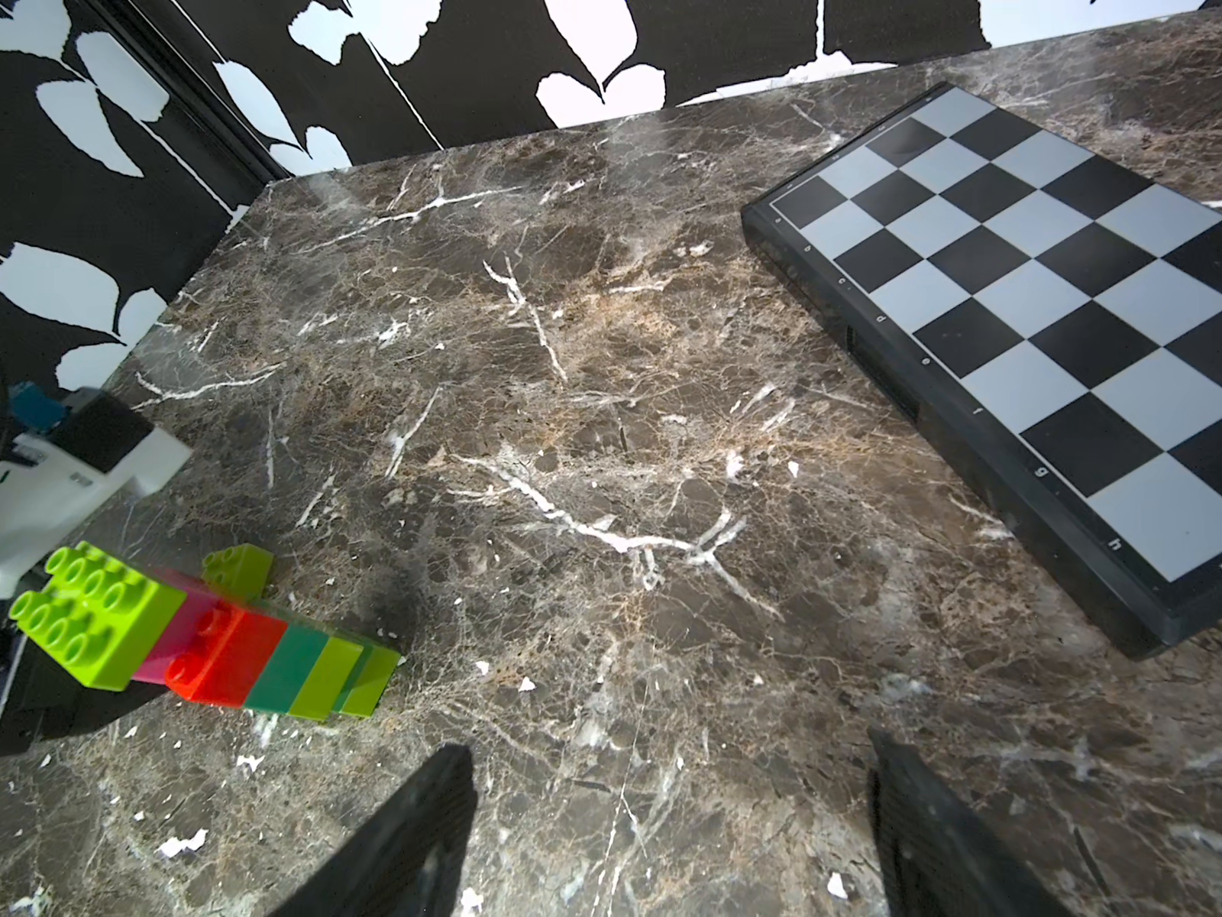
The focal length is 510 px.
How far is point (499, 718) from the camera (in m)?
0.246
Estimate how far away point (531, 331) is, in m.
0.371
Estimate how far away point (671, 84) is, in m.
0.478
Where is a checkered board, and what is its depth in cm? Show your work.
Location: (1154, 364)
Edges: (970, 480), (1205, 207)
Size in the image = √((1205 − 970)² + (480 − 207)²) = 360 px
Real size ≈ 15.4 cm
Distance = focal length × real size / size in the image = 510 × 15.4 / 360 = 21.8 cm
